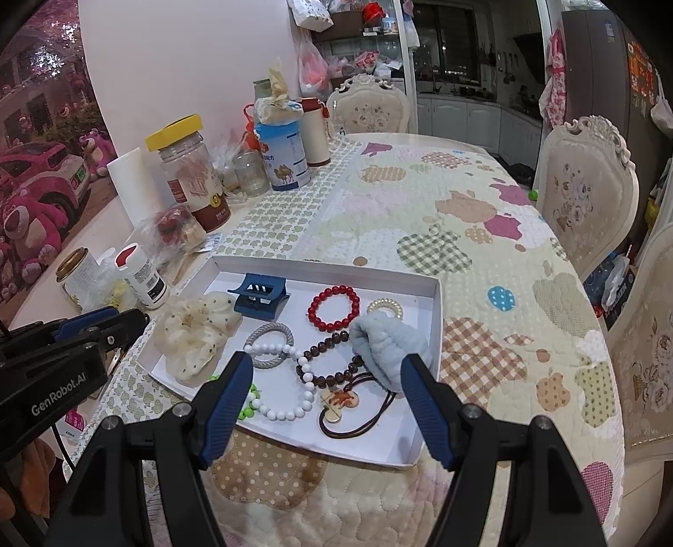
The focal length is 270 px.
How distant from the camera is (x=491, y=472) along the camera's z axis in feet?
0.156

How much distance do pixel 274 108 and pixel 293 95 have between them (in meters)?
0.951

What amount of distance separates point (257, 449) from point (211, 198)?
18.98 inches

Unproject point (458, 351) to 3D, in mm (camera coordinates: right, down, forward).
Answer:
(133, 82, 257)

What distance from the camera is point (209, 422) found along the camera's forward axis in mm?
69

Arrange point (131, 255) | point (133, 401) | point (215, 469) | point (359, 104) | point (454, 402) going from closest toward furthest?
point (454, 402)
point (215, 469)
point (133, 401)
point (131, 255)
point (359, 104)

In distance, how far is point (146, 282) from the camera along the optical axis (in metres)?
0.343

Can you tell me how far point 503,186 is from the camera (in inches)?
20.64

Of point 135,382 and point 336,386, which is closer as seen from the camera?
point 336,386

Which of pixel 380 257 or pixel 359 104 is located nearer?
pixel 380 257

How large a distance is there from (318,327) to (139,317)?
197mm

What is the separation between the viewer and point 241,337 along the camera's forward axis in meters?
0.304

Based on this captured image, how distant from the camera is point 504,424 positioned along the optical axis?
6.8 cm

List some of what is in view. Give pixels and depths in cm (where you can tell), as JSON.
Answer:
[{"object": "charm hair tie", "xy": [339, 403]}, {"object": "white tray", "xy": [328, 266], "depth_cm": 33.8}, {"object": "cream scrunchie", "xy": [198, 338], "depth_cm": 27.8}, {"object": "pale blue scrunchie", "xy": [389, 342], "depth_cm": 23.5}, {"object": "red bead bracelet", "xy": [335, 308]}, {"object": "grey ring hair tie", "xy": [270, 342]}]

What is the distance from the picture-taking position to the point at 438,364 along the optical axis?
0.710ft

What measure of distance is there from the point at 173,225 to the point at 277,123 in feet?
0.966

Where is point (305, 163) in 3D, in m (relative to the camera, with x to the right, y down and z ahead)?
(-0.072, -0.268, 0.602)

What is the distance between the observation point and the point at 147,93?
399mm
